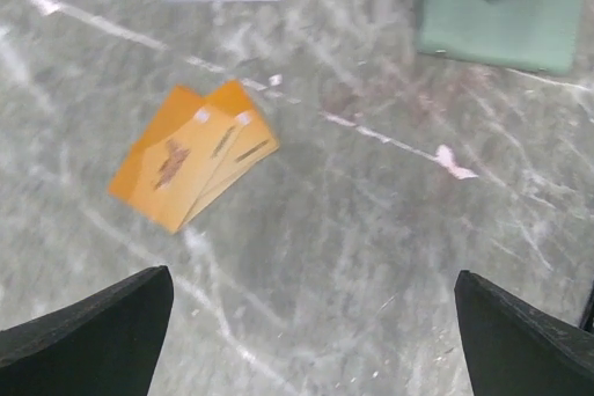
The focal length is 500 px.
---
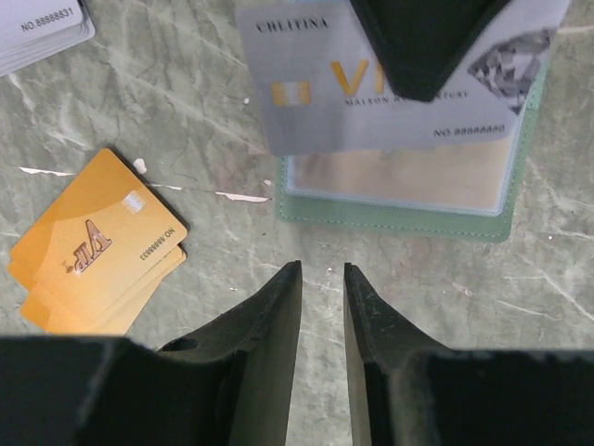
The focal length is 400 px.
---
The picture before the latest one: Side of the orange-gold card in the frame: left.
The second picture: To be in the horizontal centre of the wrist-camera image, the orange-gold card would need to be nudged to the right.
